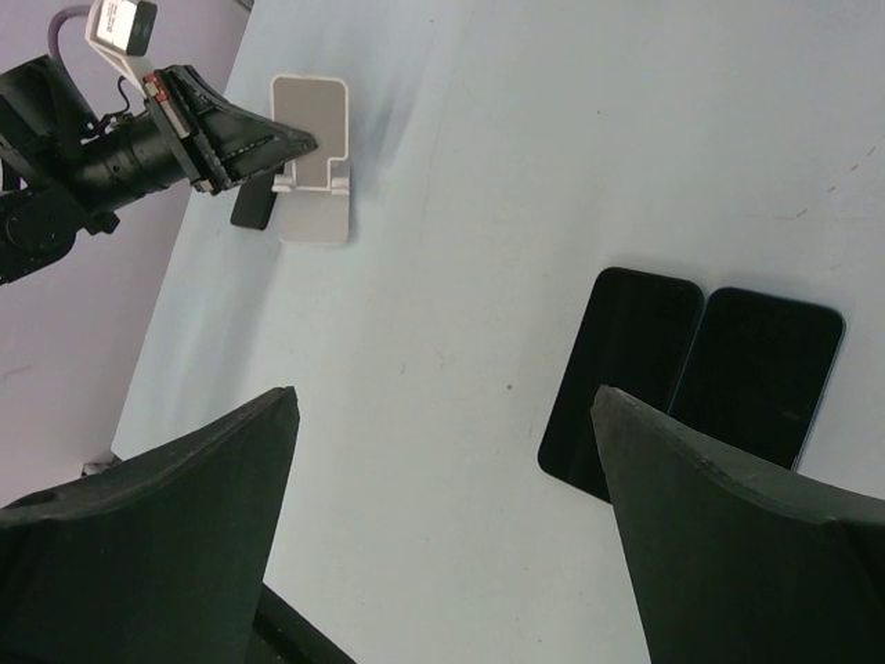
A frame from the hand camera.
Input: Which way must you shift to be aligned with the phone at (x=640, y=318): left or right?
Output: right
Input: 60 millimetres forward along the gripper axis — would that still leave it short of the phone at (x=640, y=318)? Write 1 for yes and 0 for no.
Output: 1
